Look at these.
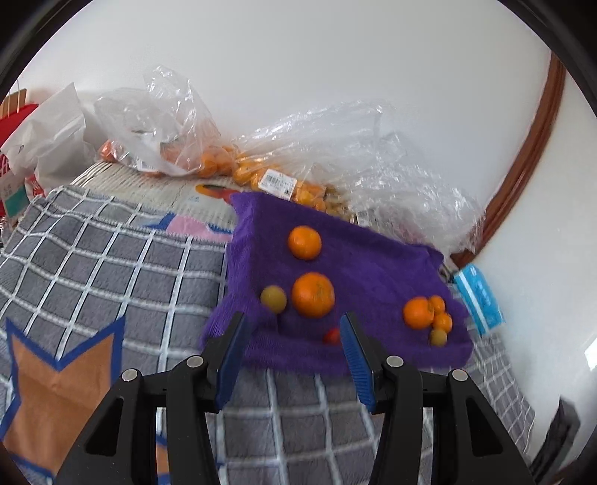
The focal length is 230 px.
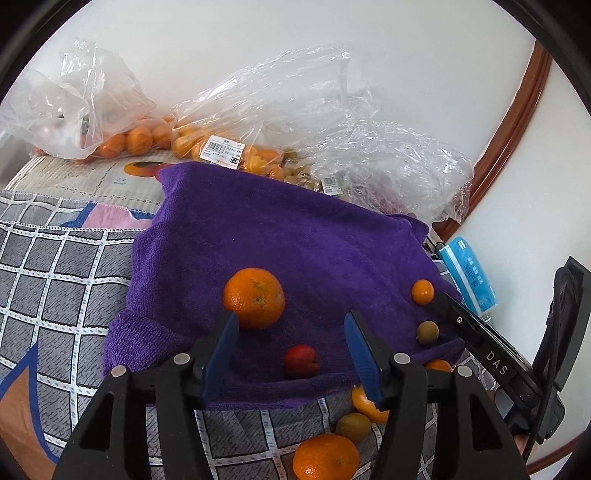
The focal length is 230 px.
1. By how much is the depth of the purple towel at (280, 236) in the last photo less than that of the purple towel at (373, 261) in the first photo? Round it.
0.11 m.
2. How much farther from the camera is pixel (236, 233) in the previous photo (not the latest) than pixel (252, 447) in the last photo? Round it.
0.13 m.
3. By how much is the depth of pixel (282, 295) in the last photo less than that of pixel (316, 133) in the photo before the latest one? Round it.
0.19 m.
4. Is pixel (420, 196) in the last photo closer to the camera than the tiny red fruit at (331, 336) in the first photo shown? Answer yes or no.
No.
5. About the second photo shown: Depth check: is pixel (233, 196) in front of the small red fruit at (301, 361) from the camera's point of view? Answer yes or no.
No.
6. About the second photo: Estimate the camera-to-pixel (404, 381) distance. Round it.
0.06 m.
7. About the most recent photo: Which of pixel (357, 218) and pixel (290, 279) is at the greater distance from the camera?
Pixel (357, 218).
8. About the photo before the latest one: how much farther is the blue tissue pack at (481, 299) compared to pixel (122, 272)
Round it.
0.19 m.
